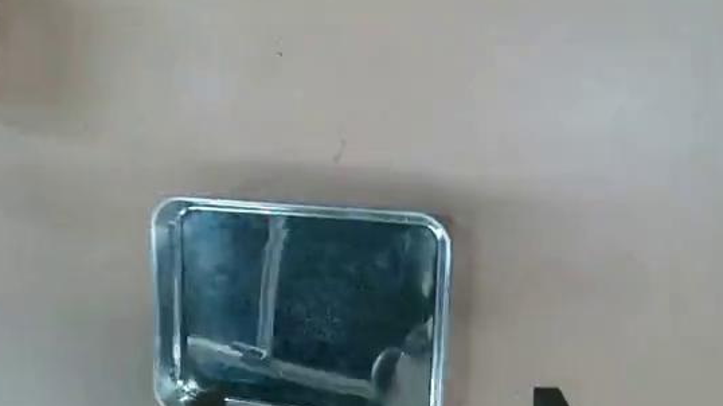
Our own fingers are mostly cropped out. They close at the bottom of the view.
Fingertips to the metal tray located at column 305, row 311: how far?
31.8 cm
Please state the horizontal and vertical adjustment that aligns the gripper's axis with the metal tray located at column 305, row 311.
left: 8.7 cm and down: 7.0 cm
